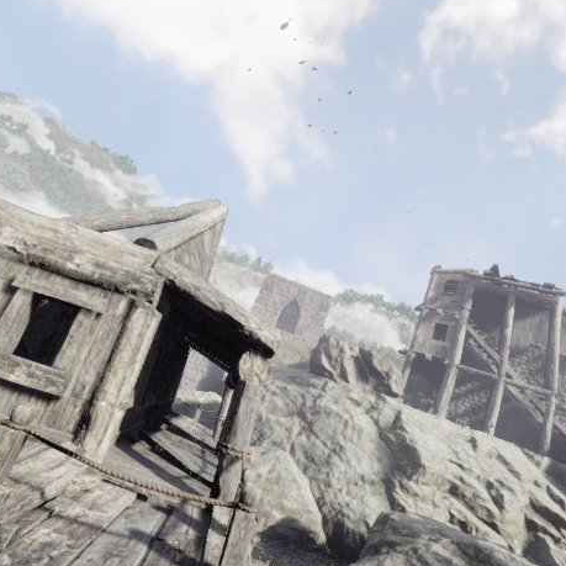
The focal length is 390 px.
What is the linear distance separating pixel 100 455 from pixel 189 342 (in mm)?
8227

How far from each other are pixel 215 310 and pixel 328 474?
10.4 m

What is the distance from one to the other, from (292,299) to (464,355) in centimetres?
1501

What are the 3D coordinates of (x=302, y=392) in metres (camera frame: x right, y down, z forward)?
(0.98, 4.93, 18.05)

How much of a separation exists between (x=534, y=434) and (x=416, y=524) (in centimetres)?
1525

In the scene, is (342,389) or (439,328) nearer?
(342,389)

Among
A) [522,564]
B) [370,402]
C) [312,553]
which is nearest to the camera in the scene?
[522,564]

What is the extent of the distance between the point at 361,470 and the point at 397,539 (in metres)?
6.11

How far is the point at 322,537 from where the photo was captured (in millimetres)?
12914

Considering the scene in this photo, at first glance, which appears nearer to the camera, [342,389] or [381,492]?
[381,492]

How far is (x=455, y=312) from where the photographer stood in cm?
2183

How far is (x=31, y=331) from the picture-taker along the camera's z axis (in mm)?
8456

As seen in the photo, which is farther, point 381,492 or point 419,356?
point 419,356

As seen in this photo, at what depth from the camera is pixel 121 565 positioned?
366cm

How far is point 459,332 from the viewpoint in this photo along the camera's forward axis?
21112 mm

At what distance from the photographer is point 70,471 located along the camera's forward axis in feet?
16.1

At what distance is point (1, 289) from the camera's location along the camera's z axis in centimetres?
629

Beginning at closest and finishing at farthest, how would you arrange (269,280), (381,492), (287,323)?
(381,492) → (269,280) → (287,323)

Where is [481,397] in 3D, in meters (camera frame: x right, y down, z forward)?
(11.07, 6.36, 21.28)

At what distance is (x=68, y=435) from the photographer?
580 centimetres

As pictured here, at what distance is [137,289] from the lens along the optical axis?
6442 millimetres

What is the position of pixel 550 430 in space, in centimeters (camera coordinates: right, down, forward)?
(1260, 695, 1778)

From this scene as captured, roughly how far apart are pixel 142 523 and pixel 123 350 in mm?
2297
